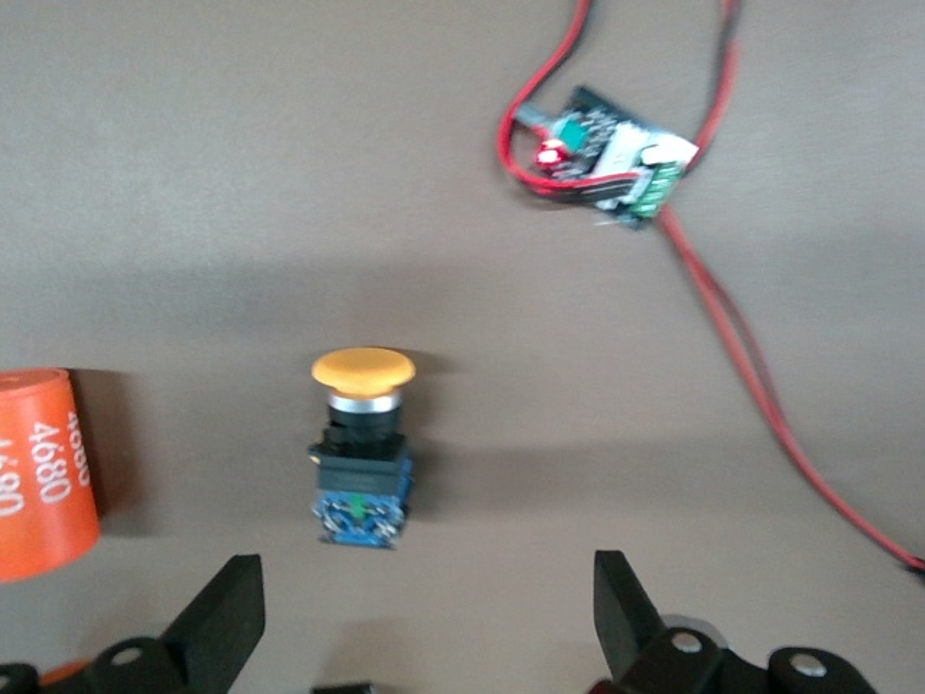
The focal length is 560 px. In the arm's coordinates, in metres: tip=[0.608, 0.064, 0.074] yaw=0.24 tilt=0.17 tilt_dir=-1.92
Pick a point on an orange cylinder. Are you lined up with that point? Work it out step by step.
Orange cylinder: at (44, 472)
Where the gripper would land: (461, 451)
Error right in the picture ≈ -0.171 m
Error up in the picture ≈ 0.002 m
Picture right, in the arm's axes = (cos(yaw), sin(yaw)) = (cos(0.24), sin(0.24)) = (0.971, 0.238)
Picture up, in the arm's axes = (-sin(yaw), cos(yaw)) = (-0.238, 0.971)
Move = error right * picture right + error up * picture up = -0.171 * (0.971, 0.238) + 0.002 * (-0.238, 0.971) = (-0.167, -0.039) m
Target = tip + move = (0.608, 0.064) + (-0.167, -0.039) = (0.441, 0.025) m
Length of the move = sqrt((-0.167)^2 + (-0.039)^2) = 0.171 m
Lined up (within 0.02 m)? 0.171 >= 0.02, so no
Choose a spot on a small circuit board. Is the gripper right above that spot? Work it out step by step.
Small circuit board: at (607, 152)
Where the gripper would land: (461, 451)
Error right in the picture ≈ 0.058 m
Error up in the picture ≈ 0.122 m
Picture right, in the arm's axes = (cos(yaw), sin(yaw)) = (cos(0.24), sin(0.24)) = (0.971, 0.238)
Picture up, in the arm's axes = (-sin(yaw), cos(yaw)) = (-0.238, 0.971)
Move = error right * picture right + error up * picture up = 0.058 * (0.971, 0.238) + 0.122 * (-0.238, 0.971) = (0.027, 0.132) m
Target = tip + move = (0.608, 0.064) + (0.027, 0.132) = (0.635, 0.196) m
Length of the move = sqrt(0.027^2 + 0.132^2) = 0.135 m
Lined up (within 0.02 m)? 0.135 >= 0.02, so no
